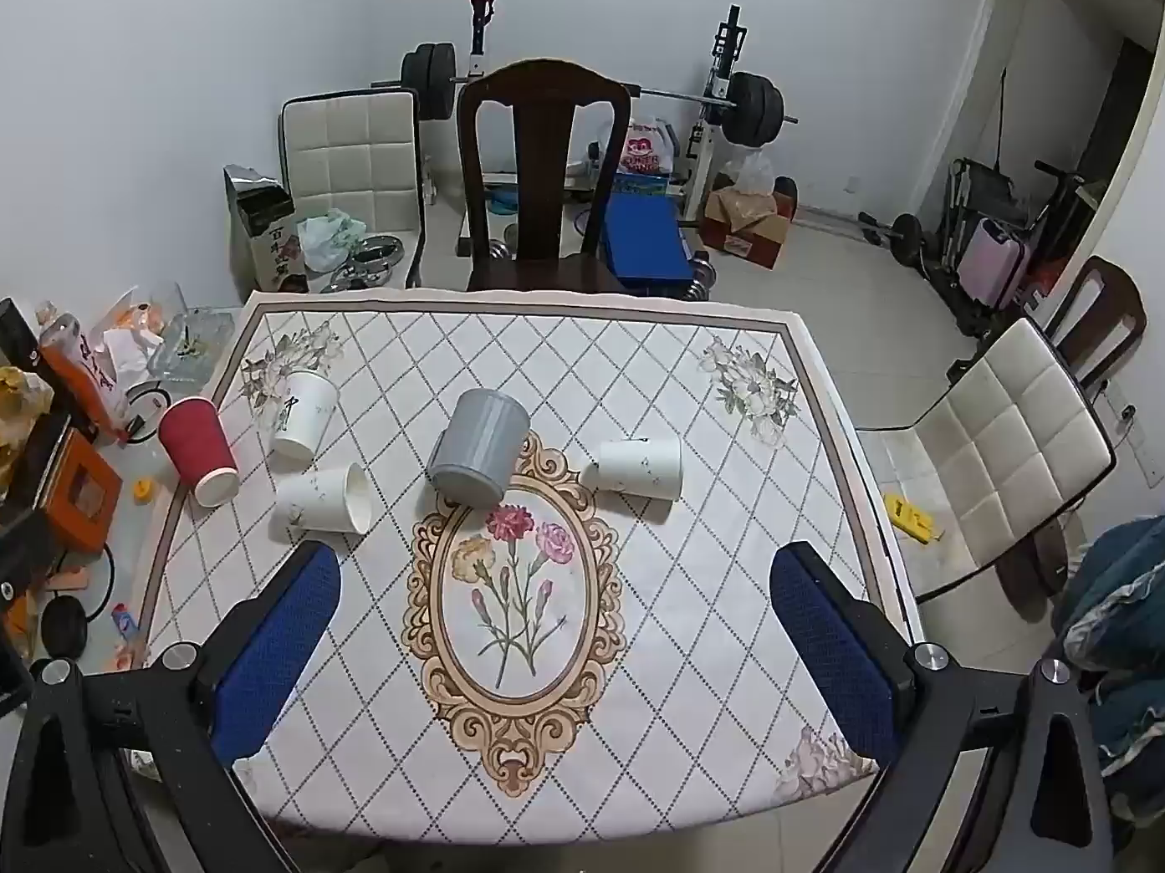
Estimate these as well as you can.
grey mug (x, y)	(479, 446)
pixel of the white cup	(325, 498)
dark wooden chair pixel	(543, 163)
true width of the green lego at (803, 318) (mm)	no green lego visible
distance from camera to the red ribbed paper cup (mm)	468
